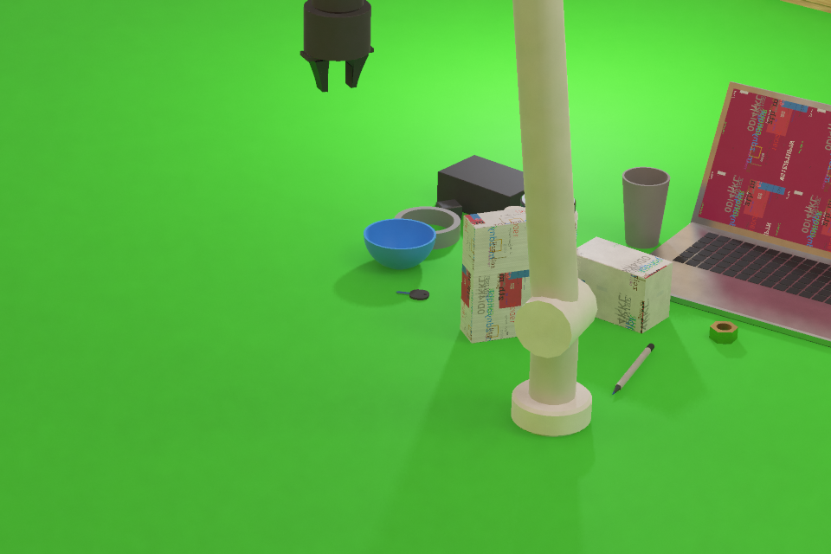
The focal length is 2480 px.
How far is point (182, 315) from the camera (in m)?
3.274
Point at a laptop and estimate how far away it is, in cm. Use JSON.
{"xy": [762, 218], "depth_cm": 349.4}
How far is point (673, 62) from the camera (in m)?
4.147
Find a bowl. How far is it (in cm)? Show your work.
Position in the image: (399, 242)
Endpoints: (365, 244), (434, 244)
Size in pixels = 434 − 365 = 69 px
Actual size ≈ 9.3 cm
Depth = focal length × actual size / size in pixels = 2480 × 9.3 / 69 = 334.3 cm
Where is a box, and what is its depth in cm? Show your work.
Position in the image: (626, 284)
Endpoints: (609, 321), (633, 249)
Size in pixels = √((633 − 609)² + (321 − 249)²) = 76 px
Actual size ≈ 10.0 cm
Depth = focal length × actual size / size in pixels = 2480 × 10.0 / 76 = 326.3 cm
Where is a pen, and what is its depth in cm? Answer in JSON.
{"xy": [634, 368], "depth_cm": 314.9}
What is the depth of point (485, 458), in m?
2.953
